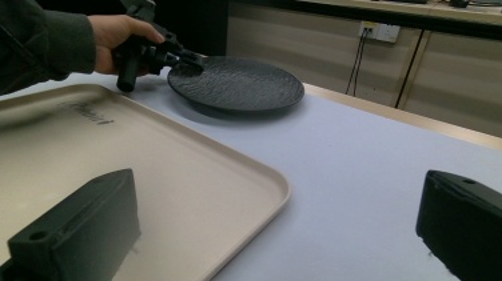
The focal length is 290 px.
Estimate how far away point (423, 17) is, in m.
1.16
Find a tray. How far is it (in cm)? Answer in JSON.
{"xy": [56, 136], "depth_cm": 32.9}
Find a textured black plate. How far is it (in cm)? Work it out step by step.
Position in the image: (239, 84)
Endpoints: (168, 79), (304, 89)
Size in the image = √((304 - 168)² + (89 - 79)²) = 136 px
Physical size ≈ 21.2 cm
Depth = focal length × physical size / size in the image = 290 × 21.2 / 136 = 45.2 cm
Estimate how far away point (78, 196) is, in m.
0.07
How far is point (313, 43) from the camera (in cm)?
156.6
